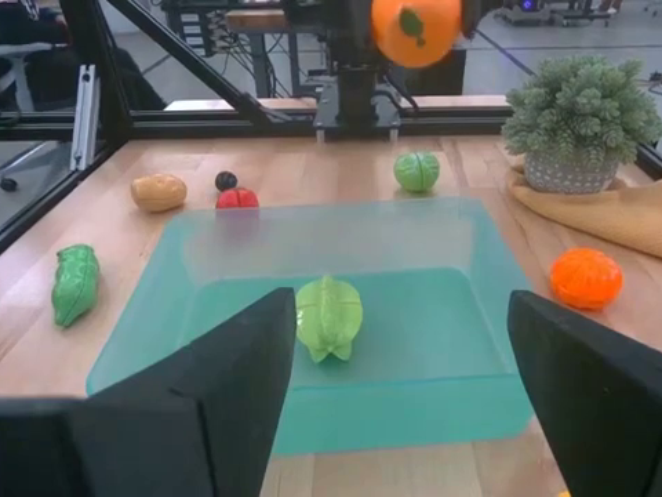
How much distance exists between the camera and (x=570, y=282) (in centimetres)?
34.2

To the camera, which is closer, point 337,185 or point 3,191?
point 337,185

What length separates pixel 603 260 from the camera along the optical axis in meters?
0.343

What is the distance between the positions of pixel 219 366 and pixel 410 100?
0.676 meters

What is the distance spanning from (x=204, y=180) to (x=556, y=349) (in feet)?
1.760

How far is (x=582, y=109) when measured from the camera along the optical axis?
1.278 ft

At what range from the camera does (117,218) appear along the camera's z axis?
19.71 inches

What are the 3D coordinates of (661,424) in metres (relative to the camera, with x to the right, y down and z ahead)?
(0.045, 0.024, 0.058)

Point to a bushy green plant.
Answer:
(581, 118)

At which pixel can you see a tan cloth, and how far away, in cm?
(648, 220), 40.1 cm

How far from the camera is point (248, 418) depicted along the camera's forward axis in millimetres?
78

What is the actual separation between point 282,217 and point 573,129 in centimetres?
28.2

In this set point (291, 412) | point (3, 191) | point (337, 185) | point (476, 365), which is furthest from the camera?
point (3, 191)

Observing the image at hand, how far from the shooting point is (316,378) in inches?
12.18

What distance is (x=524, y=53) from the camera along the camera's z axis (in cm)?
370.7

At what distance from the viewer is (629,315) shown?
338 millimetres

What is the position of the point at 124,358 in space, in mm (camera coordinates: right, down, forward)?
(-116, 62, 260)

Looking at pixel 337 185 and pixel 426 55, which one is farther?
pixel 337 185

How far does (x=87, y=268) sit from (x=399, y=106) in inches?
18.63
